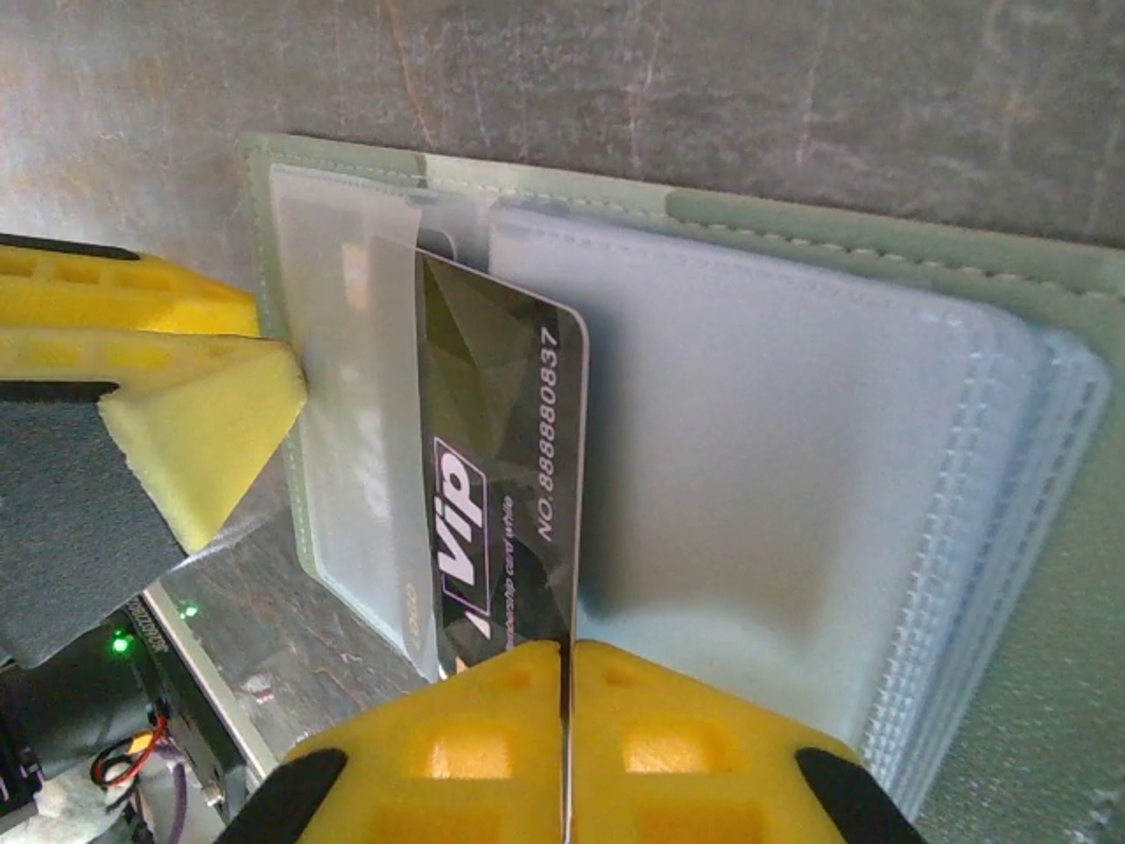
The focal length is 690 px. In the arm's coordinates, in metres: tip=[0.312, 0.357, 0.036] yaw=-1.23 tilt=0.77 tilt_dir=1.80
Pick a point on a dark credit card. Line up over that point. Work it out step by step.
Dark credit card: pixel (501, 352)
Going straight down, the gripper lands at: (638, 626)
Offset right in the picture ~ -0.016 m
Offset up in the picture ~ 0.042 m
Picture right, in the arm's axes = (cos(yaw), sin(yaw)) = (cos(-1.23), sin(-1.23)) = (0.334, -0.942)
Picture up, in the arm's axes = (-sin(yaw), cos(yaw)) = (0.942, 0.334)
Move = offset right * picture right + offset up * picture up = -0.016 * (0.334, -0.942) + 0.042 * (0.942, 0.334) = (0.034, 0.029) m
Goal = tip + move = (0.312, 0.357) + (0.034, 0.029) = (0.346, 0.386) m
Distance to move = sqrt(0.034**2 + 0.029**2) = 0.045 m
Lined up to begin with (within 0.02 m)? 0.045 >= 0.02, so no
